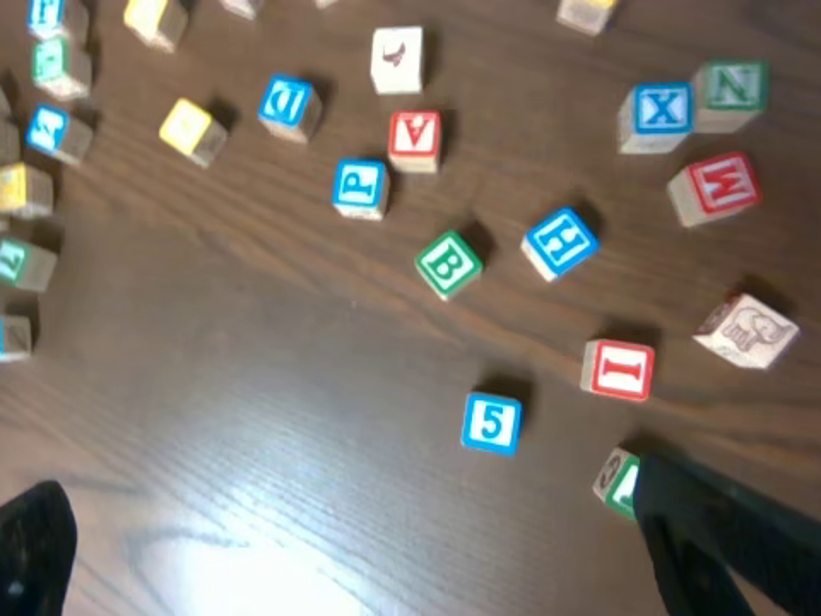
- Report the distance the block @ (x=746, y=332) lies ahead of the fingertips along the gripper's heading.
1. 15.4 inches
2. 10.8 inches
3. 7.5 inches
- 3. 7.5 inches
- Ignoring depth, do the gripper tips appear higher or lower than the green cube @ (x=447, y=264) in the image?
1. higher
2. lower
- 2. lower
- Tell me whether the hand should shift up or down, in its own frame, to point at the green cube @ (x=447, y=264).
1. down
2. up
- 1. down
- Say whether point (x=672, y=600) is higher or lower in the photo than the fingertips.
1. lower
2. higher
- 1. lower
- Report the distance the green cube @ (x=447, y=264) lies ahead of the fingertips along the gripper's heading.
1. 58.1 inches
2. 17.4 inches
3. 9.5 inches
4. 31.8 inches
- 3. 9.5 inches
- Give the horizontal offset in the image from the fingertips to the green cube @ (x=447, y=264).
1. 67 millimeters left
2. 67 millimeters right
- 2. 67 millimeters right
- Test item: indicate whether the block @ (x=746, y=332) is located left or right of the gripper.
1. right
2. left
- 1. right
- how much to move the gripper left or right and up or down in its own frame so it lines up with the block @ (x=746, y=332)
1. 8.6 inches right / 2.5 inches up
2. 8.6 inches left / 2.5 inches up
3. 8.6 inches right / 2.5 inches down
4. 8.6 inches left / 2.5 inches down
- 3. 8.6 inches right / 2.5 inches down
